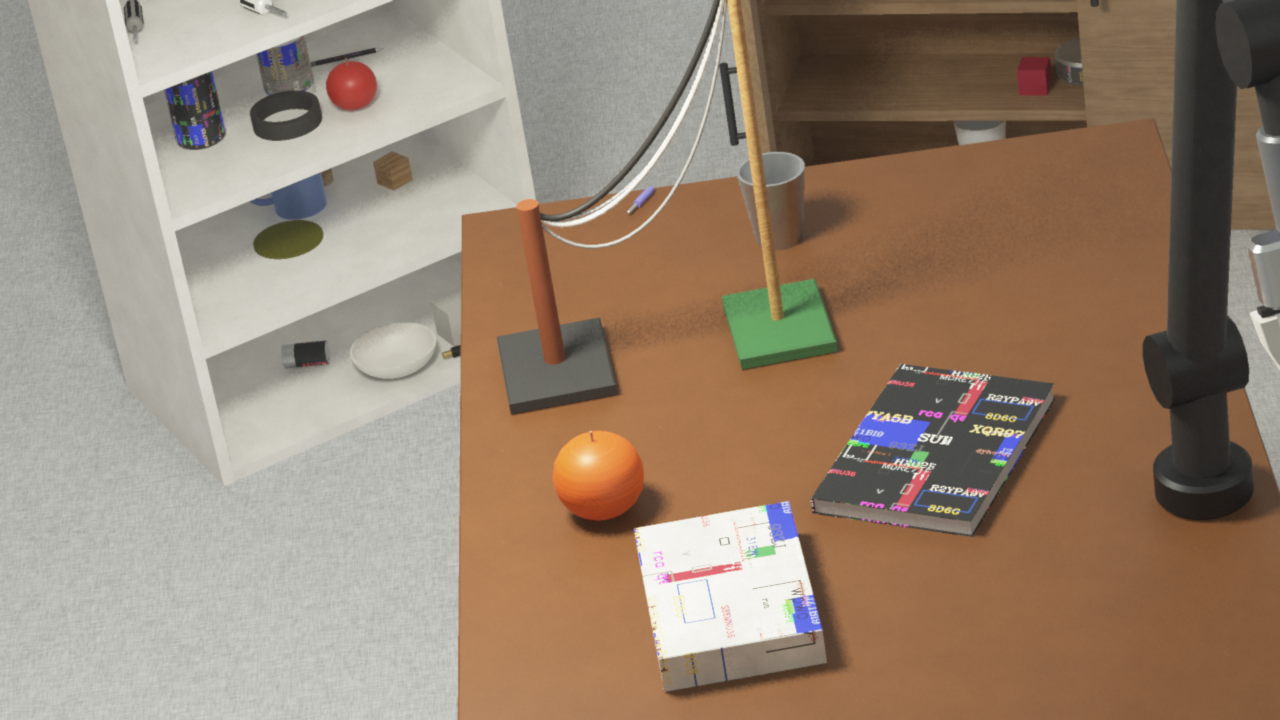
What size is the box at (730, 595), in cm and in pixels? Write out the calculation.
Actual size: about 13.9 cm
Opposite edges: (649, 610), (809, 581)
Size in pixels = sqrt((809 - 649)^2 + (610 - 581)^2) = 163 px
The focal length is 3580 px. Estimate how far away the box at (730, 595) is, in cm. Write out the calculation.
Depth = focal length * actual size / size in pixels = 3580 * 13.9 / 163 = 305.3 cm
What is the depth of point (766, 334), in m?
3.43
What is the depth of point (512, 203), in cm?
483.2
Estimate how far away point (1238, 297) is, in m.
4.77
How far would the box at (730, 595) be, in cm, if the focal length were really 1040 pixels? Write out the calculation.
Depth = focal length * actual size / size in pixels = 1040 * 13.9 / 163 = 88.7 cm
